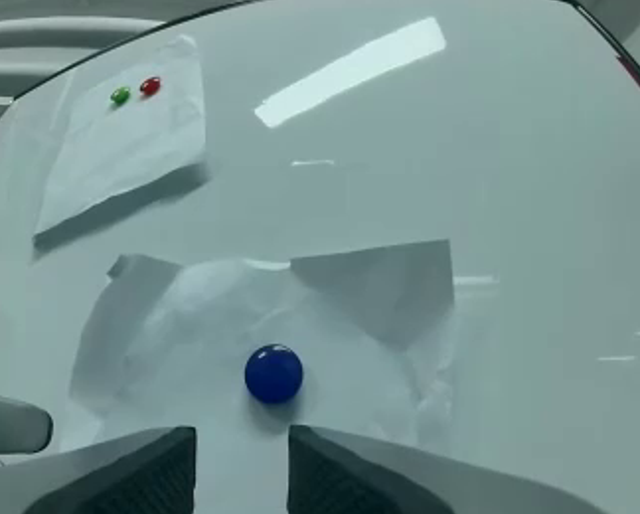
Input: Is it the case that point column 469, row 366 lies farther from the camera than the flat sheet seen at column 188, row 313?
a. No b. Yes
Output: a
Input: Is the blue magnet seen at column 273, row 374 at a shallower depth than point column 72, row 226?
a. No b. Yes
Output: b
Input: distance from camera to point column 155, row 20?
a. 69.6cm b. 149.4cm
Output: a
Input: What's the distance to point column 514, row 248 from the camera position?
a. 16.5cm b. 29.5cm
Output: a
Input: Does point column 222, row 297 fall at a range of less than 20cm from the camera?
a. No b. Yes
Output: b
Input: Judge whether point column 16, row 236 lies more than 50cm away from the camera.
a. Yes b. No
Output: b
